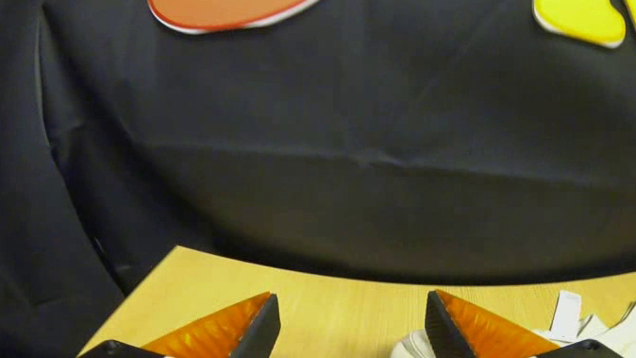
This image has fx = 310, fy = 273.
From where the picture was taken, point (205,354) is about 8.4 cm away.
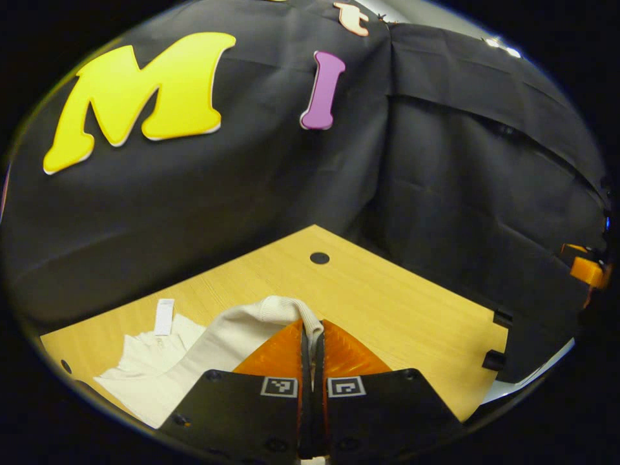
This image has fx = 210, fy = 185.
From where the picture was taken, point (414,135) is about 60.6 cm away.
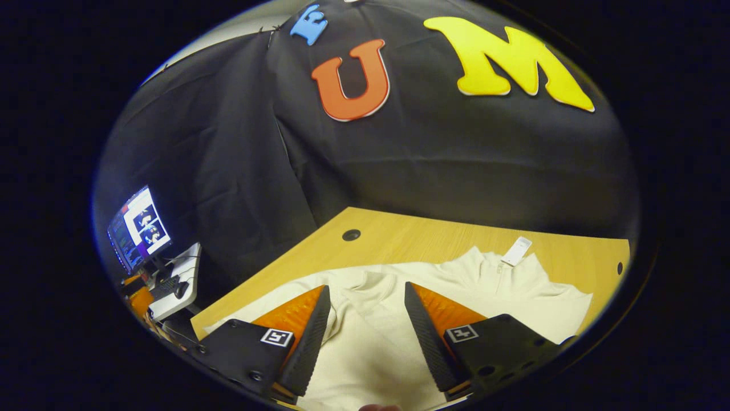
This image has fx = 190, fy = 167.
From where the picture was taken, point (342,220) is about 63.6 cm away.
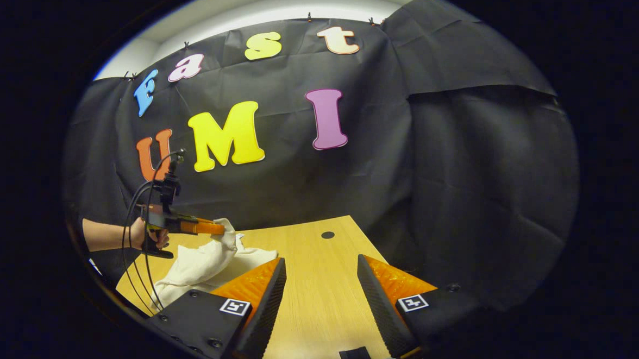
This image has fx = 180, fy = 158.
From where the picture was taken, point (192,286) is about 32.6 cm away.
